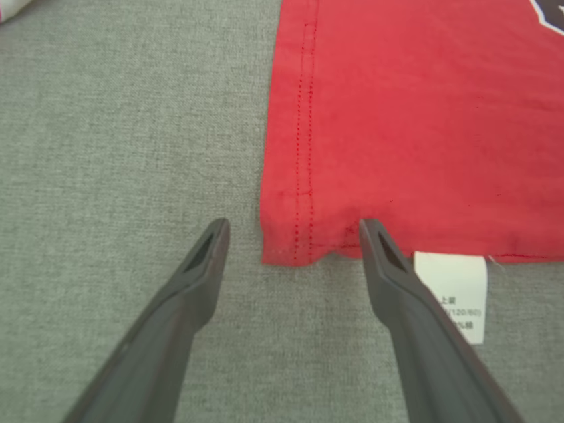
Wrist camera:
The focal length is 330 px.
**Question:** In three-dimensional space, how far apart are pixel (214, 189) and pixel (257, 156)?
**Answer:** 21 millimetres

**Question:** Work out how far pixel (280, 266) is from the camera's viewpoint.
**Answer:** That's 116 millimetres.

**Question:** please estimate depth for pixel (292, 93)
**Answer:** Roughly 134 millimetres.

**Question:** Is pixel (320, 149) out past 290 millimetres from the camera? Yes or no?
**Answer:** no

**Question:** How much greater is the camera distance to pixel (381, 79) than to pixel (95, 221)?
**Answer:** Something like 25 millimetres.

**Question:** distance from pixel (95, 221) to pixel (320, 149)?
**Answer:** Looks like 86 millimetres.

